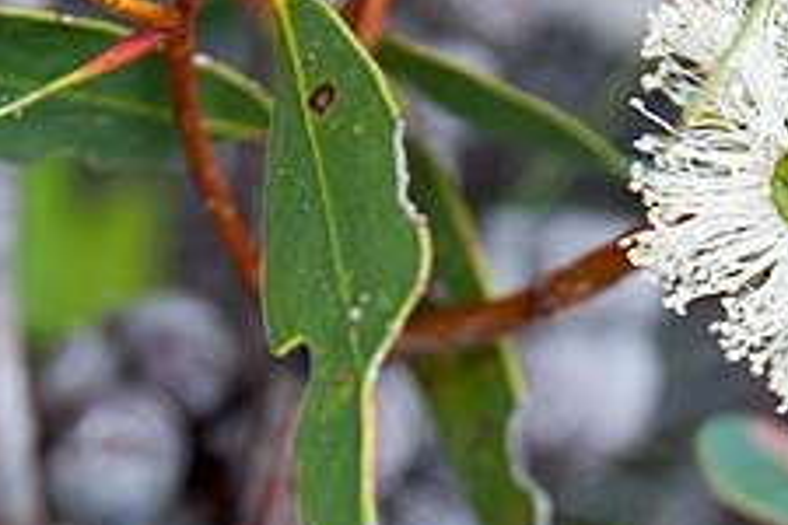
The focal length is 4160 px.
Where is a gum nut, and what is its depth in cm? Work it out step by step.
Position in the image: (120, 463)
Edges: (71, 519), (169, 400)
Apparent size = √((169 − 71)² + (519 − 400)²) = 154 px
True size ≈ 1.3 cm
Distance = focal length × true size / apparent size = 4160 × 1.3 / 154 = 35.1 cm
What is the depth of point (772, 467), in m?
0.322
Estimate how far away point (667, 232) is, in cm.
27.6
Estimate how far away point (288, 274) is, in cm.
27.9
